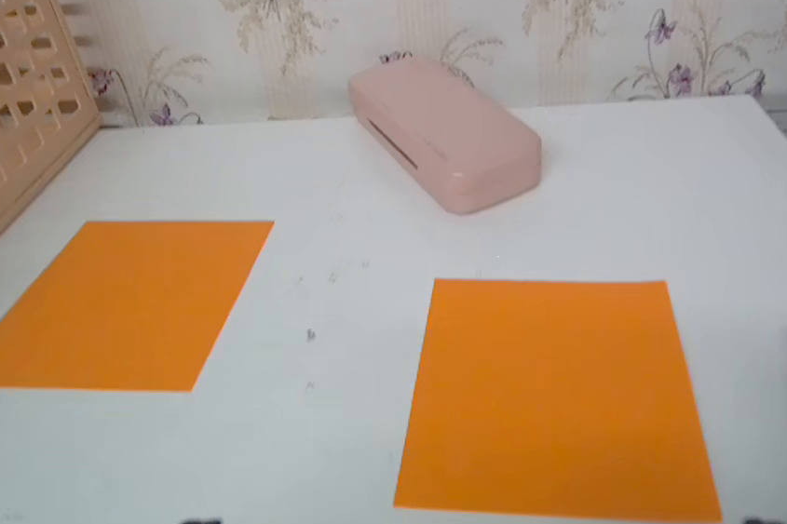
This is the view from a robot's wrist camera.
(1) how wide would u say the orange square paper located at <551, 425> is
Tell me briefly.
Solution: About 11.8 centimeters, judging by the image.
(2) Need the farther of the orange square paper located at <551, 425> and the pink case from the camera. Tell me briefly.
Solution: The pink case, by depth.
